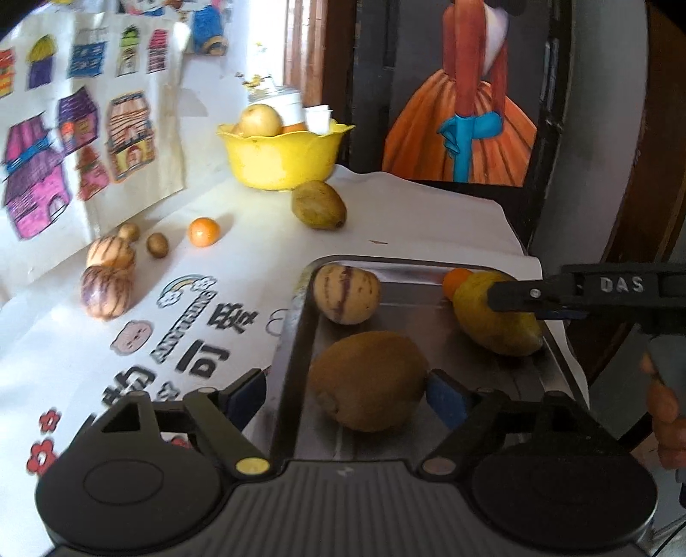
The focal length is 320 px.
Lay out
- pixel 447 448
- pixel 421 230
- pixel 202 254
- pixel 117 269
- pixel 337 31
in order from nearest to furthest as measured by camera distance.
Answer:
1. pixel 447 448
2. pixel 117 269
3. pixel 202 254
4. pixel 421 230
5. pixel 337 31

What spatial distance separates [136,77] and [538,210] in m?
1.516

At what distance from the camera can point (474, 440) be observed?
0.222 ft

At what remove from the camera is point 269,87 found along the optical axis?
0.418 m

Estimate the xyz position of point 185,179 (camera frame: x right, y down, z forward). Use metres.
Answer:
(-0.236, -0.174, 0.405)

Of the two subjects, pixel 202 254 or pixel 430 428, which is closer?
pixel 430 428

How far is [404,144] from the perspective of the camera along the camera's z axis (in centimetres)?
77.8

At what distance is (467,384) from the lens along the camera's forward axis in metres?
0.191

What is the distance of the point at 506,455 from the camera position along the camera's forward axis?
2.26 inches

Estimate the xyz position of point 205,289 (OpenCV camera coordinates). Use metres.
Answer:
(-0.122, -0.007, 0.258)

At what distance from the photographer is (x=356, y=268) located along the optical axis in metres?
0.216

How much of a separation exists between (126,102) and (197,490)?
39.1 centimetres

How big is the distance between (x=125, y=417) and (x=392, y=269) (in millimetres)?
240

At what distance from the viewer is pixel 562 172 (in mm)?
1119

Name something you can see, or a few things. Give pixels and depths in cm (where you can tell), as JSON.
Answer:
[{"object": "yellow-green mango", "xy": [497, 319], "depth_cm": 18.6}, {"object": "metal tray", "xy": [299, 325], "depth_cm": 21.3}, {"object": "striped melon", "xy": [346, 294], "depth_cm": 20.8}, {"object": "small orange", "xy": [456, 281]}, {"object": "brown fuzzy fruit", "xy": [368, 378], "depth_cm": 14.7}]

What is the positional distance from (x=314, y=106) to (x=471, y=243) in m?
0.342

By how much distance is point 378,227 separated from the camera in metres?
0.376

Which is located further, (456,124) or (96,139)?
(456,124)
